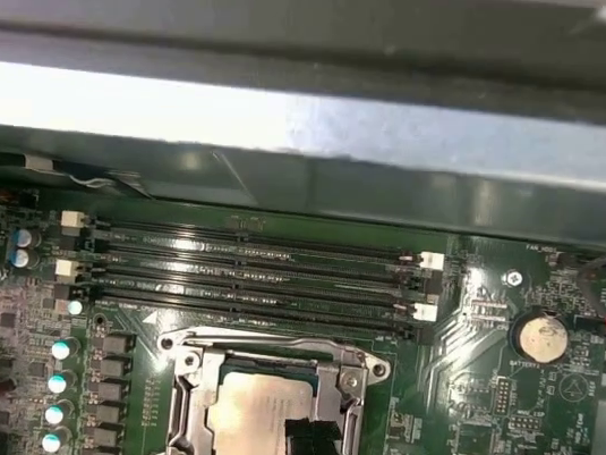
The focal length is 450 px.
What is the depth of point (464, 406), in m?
0.198
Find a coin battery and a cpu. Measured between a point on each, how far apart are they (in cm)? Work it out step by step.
Coin battery: at (544, 334), depth: about 19.0 cm
Cpu: at (246, 415), depth: about 19.4 cm
Difference in the image plane: about 13.2 cm
Depth difference = 19.4 - 19.0 = 0.4 cm
Distance = sqrt(difference in the image plane^2 + depth difference^2) = sqrt(13.2^2 + 0.4^2) = 13.2 cm
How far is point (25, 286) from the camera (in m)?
0.205
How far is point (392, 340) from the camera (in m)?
0.198
